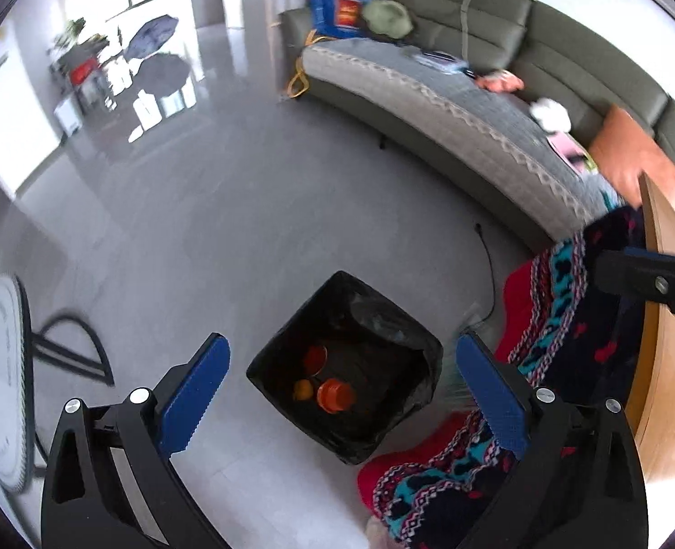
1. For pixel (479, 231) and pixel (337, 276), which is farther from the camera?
pixel (479, 231)
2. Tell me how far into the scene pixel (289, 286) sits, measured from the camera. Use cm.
about 89.0 centimeters
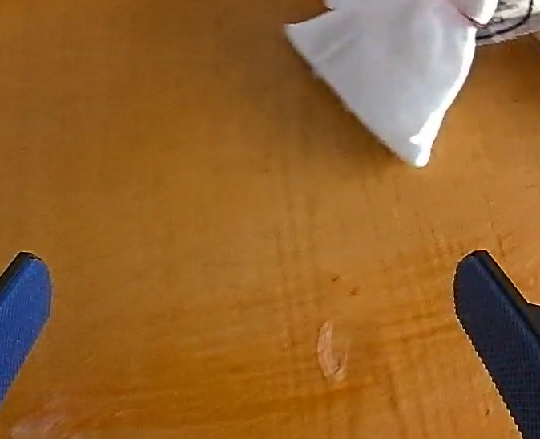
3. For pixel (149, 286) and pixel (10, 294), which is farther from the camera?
pixel (149, 286)
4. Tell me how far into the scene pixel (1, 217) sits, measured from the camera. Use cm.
about 19.3 centimeters
